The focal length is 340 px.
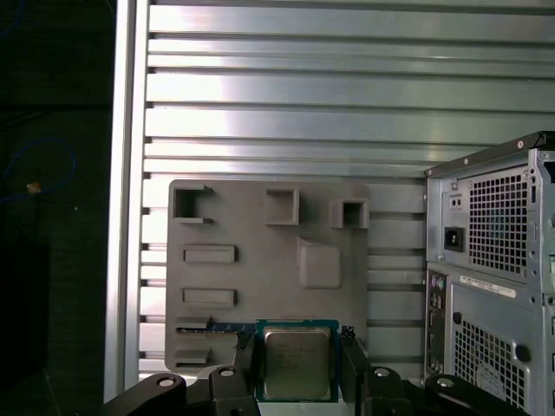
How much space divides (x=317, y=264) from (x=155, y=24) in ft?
1.104

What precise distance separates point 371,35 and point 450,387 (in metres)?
0.385

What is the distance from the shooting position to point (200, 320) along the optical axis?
1.173ft

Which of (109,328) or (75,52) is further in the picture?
(75,52)

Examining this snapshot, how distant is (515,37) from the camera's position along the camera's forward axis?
38.8cm

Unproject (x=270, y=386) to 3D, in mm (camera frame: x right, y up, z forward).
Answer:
(-3, -77, 150)

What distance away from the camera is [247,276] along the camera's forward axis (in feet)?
1.222

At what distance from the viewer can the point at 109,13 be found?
124.2 cm

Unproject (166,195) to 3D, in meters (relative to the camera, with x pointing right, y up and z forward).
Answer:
(-0.125, 0.019, 0.383)

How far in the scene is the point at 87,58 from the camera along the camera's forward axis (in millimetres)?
1238

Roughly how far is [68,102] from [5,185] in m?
0.373

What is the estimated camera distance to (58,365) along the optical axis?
1.202 m

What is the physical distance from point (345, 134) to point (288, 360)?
28.9 cm

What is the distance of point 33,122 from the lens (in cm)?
123.0

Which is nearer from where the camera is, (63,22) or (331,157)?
(331,157)

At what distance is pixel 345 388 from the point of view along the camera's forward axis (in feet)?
0.422

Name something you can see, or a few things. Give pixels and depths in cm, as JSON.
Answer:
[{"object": "cpu", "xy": [297, 362], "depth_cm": 14.9}, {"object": "grey moulded plate", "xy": [261, 261], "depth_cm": 37.3}]

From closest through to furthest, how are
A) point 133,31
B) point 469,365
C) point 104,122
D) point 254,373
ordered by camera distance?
point 254,373, point 469,365, point 133,31, point 104,122
